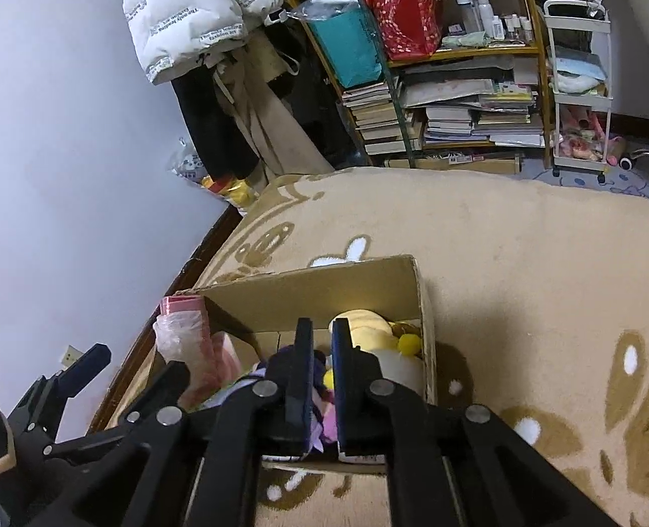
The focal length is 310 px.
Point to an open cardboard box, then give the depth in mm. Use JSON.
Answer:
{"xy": [322, 282], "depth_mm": 249}

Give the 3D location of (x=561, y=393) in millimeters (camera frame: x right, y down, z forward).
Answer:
(206, 116, 193)

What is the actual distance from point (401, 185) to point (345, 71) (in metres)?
0.61

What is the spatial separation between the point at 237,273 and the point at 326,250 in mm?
157

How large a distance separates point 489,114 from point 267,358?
966 mm

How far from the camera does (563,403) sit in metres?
0.19

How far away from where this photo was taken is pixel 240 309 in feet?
1.02

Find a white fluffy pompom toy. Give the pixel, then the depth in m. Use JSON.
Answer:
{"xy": [400, 367], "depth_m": 0.191}

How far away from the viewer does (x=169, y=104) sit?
1.00 meters

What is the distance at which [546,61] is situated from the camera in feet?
1.82

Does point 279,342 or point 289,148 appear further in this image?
point 289,148

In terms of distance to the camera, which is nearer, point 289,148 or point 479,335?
point 479,335

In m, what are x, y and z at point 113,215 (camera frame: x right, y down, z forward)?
(-0.783, -0.168, 0.948)

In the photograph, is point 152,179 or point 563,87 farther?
point 152,179

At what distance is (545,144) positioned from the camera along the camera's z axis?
759 millimetres

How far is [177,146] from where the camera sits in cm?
107.8

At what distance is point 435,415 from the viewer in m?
0.07

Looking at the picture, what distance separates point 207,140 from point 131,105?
38.0cm

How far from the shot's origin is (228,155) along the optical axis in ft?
3.29
